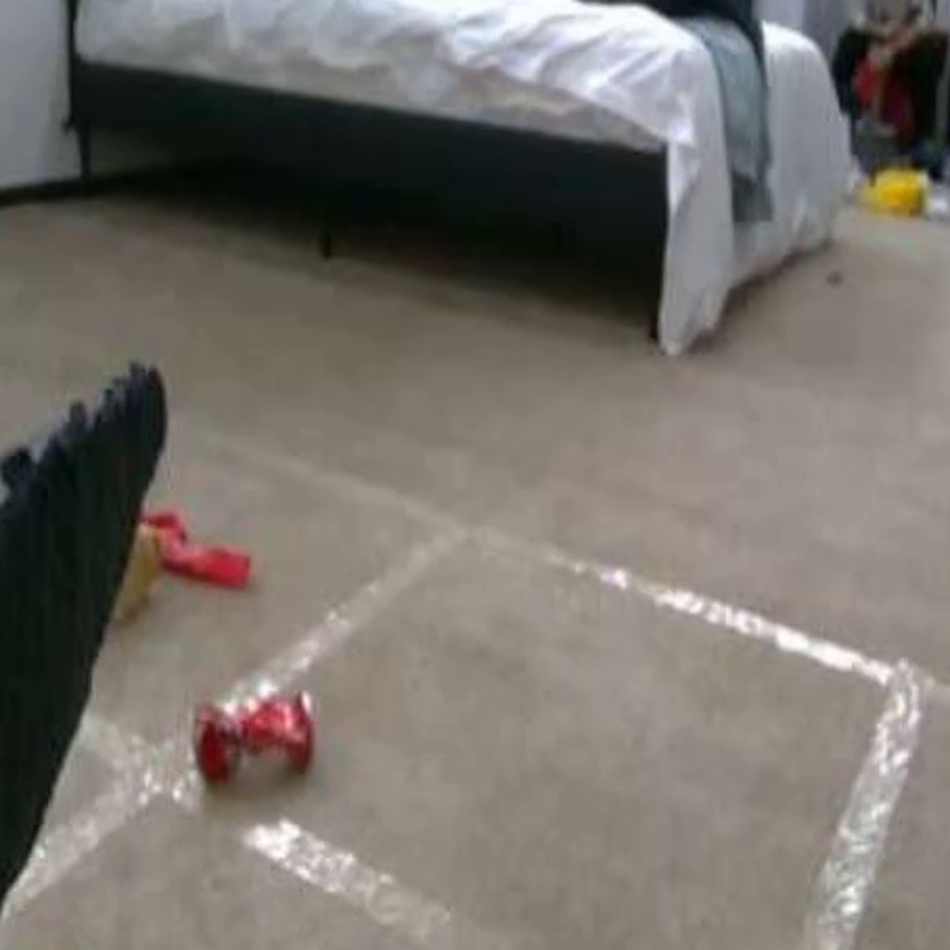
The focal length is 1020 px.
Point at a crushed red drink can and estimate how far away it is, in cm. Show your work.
Location: (266, 727)
Opposite edges: (193, 747), (315, 730)
Size in pixels = sqrt((315 - 193)**2 + (747 - 730)**2) = 123 px
Physical size ~ 11.6 cm
Depth = focal length * physical size / size in pixels = 1020 * 11.6 / 123 = 96.2 cm
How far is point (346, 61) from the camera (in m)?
2.68
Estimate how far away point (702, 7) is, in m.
2.65
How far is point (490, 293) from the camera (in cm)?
261.2
